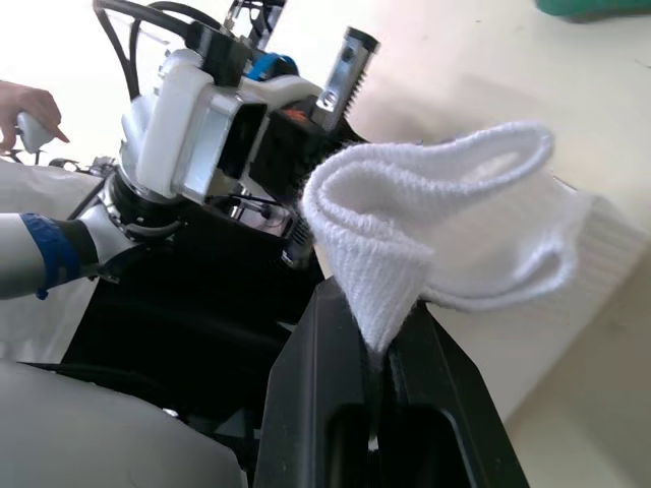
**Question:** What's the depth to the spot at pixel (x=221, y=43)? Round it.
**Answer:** 14 centimeters.

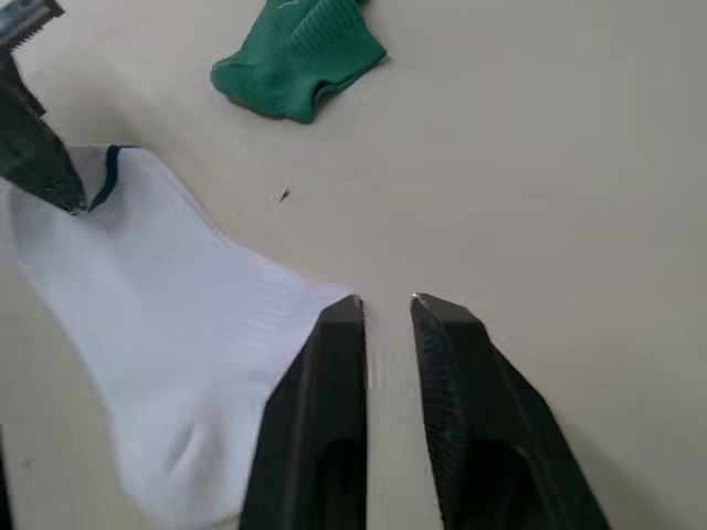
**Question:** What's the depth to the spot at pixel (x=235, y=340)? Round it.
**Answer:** 17 centimeters.

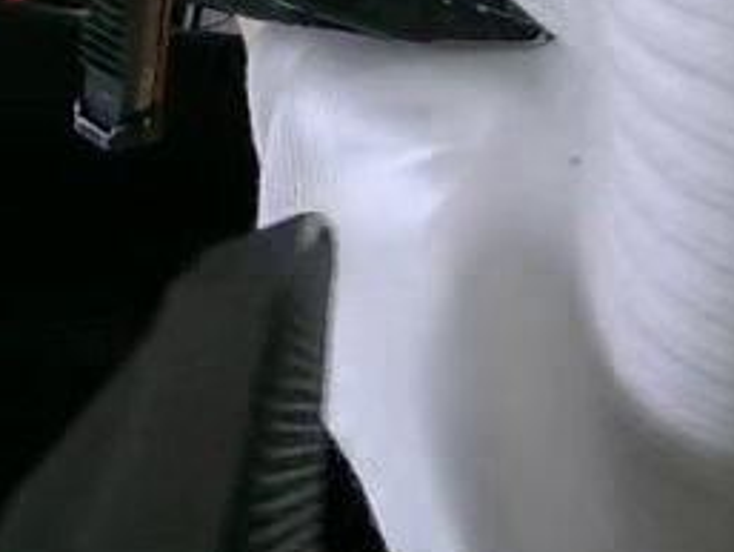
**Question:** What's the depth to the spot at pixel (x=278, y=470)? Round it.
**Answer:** 7 centimeters.

